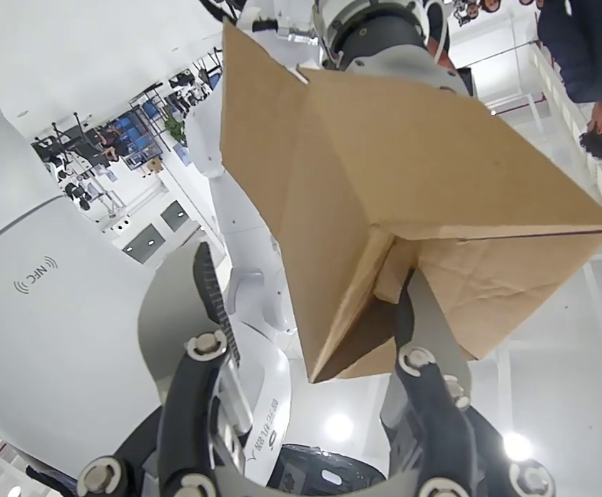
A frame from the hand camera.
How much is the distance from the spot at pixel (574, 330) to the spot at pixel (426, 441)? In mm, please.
about 5933 millimeters
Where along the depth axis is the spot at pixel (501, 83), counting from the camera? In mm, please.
about 7254 millimeters
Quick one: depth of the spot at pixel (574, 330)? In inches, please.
about 175.7 inches
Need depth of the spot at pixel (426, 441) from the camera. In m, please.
about 0.065 meters
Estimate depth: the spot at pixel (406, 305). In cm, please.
about 9.8 centimeters
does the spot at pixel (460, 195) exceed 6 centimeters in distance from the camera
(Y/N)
Y
